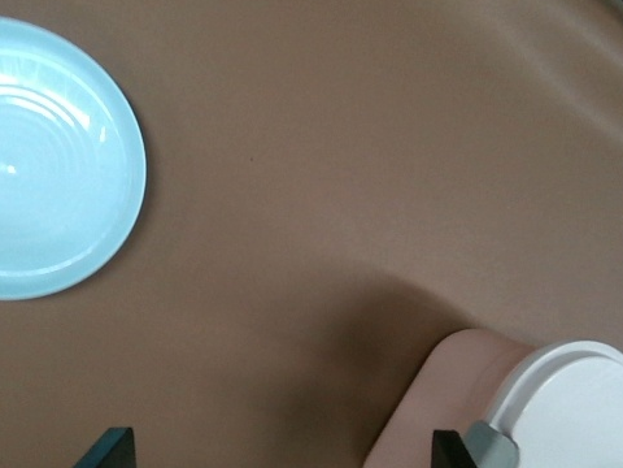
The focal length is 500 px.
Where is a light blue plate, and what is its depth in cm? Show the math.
Location: (20, 156)
Edge pixels: (20, 22), (20, 298)
Span in the image = 298 - 22 = 276 px
Real span ~ 18.5 cm
Distance from the camera = focal length * real span / span in the image = 500 * 18.5 / 276 = 33.5 cm
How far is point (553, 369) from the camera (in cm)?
31.4
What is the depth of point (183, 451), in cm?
41.5
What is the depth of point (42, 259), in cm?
36.2
